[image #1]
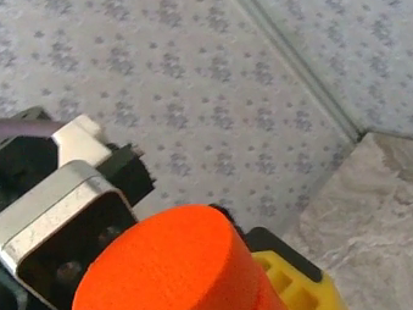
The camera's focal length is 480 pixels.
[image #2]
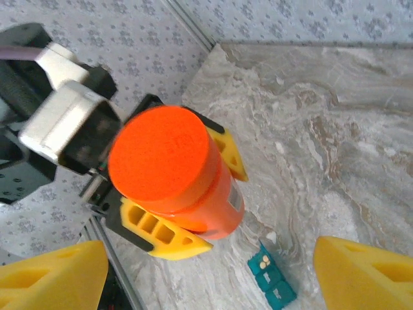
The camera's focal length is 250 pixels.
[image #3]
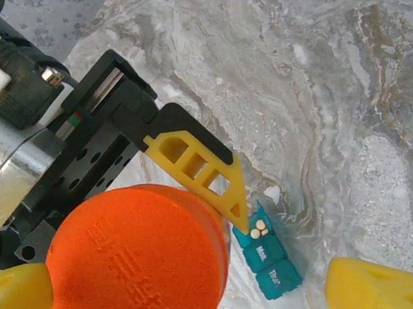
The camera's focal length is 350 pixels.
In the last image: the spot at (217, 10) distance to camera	53 cm.
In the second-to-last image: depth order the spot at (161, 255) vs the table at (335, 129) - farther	The table at (335, 129).
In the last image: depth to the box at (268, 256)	37 cm.
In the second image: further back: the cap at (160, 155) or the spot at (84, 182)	The spot at (84, 182).
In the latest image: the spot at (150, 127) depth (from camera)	15 cm.
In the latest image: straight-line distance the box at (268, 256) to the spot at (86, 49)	53 cm.
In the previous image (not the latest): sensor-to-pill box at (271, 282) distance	39 cm.
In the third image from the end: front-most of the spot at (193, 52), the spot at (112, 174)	The spot at (112, 174).
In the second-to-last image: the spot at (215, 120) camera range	68 cm.
